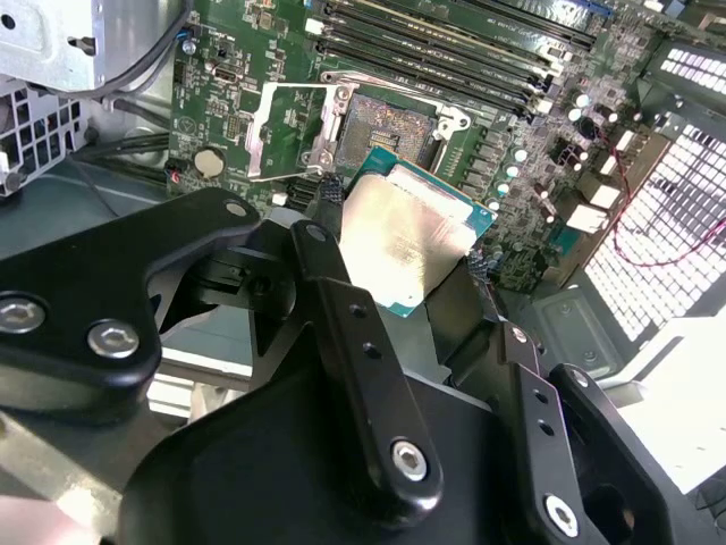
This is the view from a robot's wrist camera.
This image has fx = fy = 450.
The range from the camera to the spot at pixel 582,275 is 32 cm.
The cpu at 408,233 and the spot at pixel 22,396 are 11 cm apart.
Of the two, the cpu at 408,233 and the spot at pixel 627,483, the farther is the cpu at 408,233.
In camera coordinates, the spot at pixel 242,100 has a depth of 30 cm.
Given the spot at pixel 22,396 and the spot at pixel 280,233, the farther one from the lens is the spot at pixel 280,233.
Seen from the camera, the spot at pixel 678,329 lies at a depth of 23 cm.
